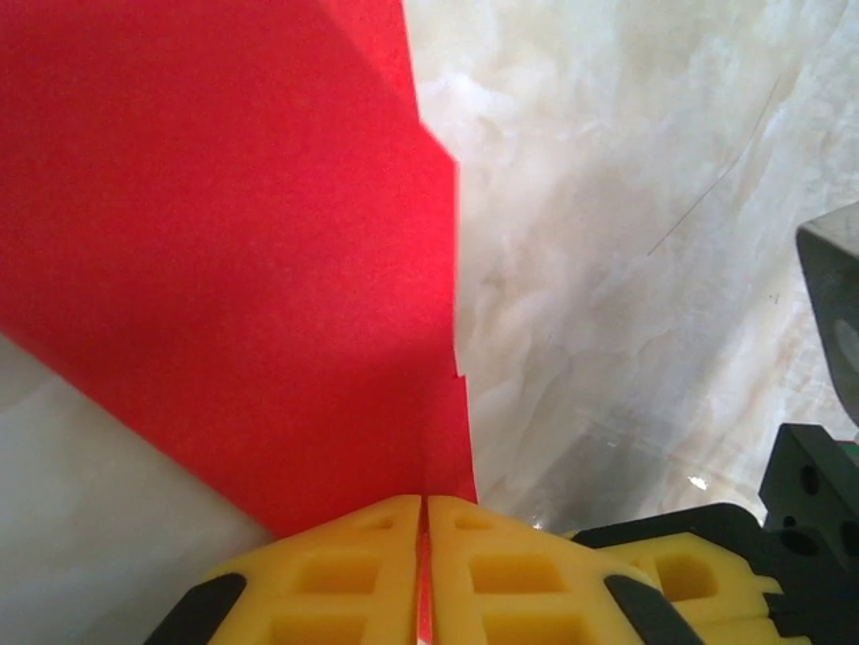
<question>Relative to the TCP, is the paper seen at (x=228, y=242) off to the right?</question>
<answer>No</answer>
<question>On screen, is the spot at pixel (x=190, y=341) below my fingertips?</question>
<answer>No</answer>
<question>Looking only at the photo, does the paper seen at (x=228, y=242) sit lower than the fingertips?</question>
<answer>No</answer>
